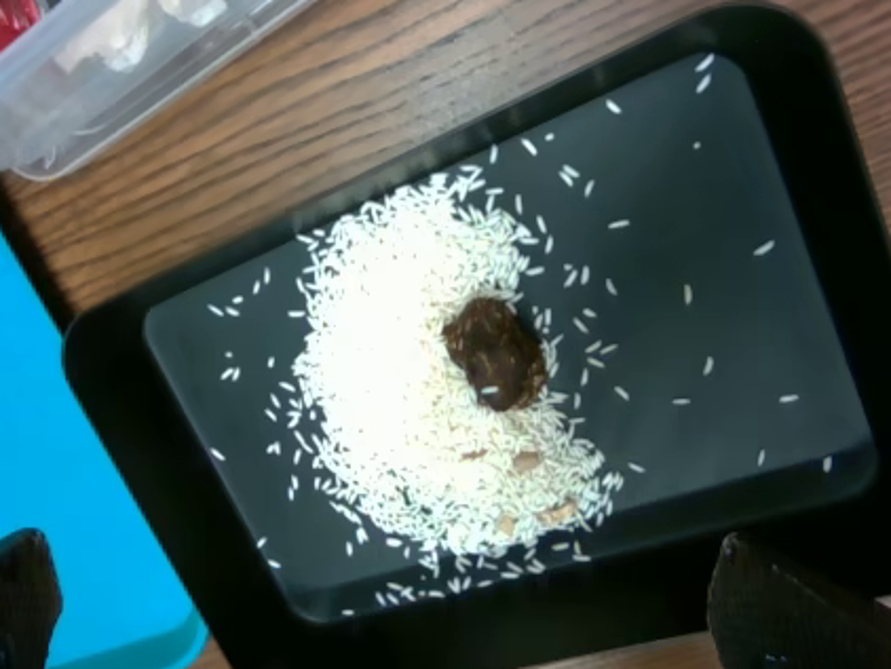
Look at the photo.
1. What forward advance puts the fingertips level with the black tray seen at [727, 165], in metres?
Roughly 0.15 m.
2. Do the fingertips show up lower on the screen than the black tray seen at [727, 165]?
Yes.
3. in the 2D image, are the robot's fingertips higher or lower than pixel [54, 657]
The robot's fingertips are higher in the 2D image.
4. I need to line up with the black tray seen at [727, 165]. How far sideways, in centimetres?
That's 11 cm right.
